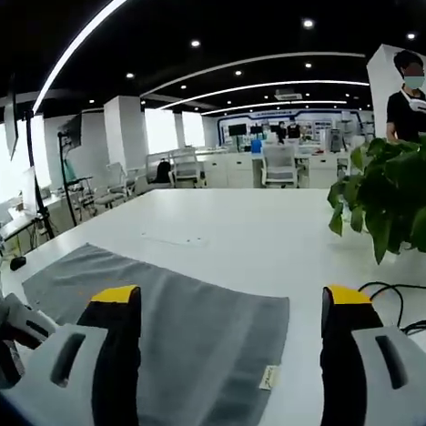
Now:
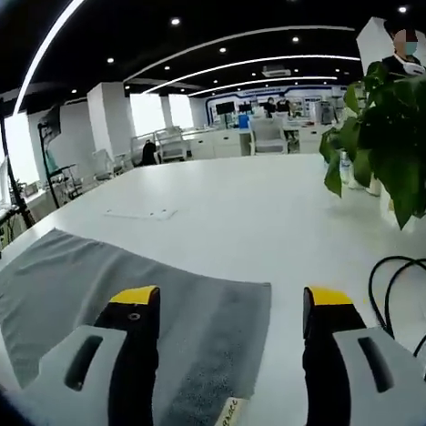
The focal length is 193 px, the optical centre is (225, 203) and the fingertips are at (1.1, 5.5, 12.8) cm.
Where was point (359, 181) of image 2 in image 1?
[353, 228]
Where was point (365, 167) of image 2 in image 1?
[359, 220]
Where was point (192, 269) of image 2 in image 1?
[232, 288]
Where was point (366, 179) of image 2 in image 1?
[358, 227]
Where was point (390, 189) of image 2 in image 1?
[373, 236]
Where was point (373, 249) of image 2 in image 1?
[363, 276]
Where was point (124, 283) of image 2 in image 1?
[178, 298]
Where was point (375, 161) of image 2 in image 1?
[366, 216]
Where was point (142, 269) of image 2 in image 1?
[192, 288]
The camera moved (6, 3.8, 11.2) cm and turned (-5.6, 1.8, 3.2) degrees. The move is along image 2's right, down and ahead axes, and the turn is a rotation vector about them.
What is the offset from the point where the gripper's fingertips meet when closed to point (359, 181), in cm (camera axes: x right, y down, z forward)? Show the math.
Same point in image 1: (353, 228)
Lens distortion: too large to triangulate
Depth ≈ 23.8 cm
Right of the camera ≈ 20.1 cm
Down from the camera ≈ -3.3 cm
Offset = (right, down, depth) - fingertips = (20.1, -3.3, 23.8) - (1.1, 5.5, 12.8) = (19.0, -8.8, 11.0) cm
Is that point where the fingertips would close? no
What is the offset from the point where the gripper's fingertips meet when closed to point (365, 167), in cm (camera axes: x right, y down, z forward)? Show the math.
Same point in image 1: (359, 220)
Lens distortion: too large to triangulate
Depth ≈ 22.1 cm
Right of the camera ≈ 20.2 cm
Down from the camera ≈ -5.1 cm
Offset = (right, down, depth) - fingertips = (20.2, -5.1, 22.1) - (1.1, 5.5, 12.8) = (19.1, -10.6, 9.3) cm
Is that point where the fingertips would close? no
